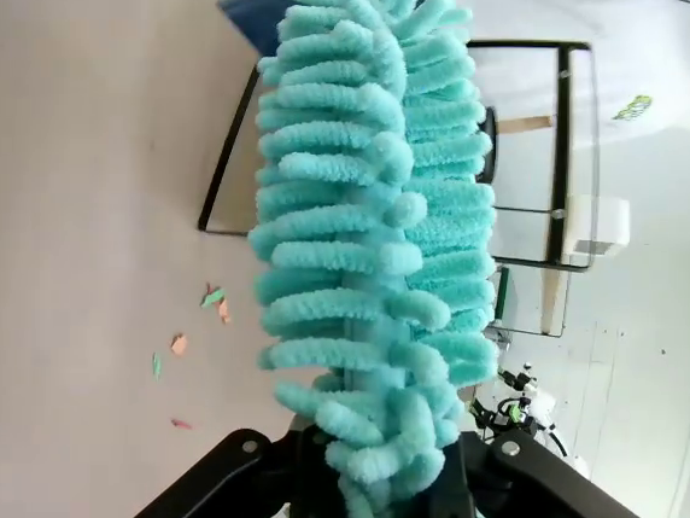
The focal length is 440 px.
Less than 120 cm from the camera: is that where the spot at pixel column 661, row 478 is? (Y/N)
N
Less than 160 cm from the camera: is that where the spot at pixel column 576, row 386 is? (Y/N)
N
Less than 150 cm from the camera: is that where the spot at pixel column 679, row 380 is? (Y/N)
N
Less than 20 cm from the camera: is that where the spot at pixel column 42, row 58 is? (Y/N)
N
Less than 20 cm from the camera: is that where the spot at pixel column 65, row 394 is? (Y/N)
N
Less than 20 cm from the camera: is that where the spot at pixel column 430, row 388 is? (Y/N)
Y
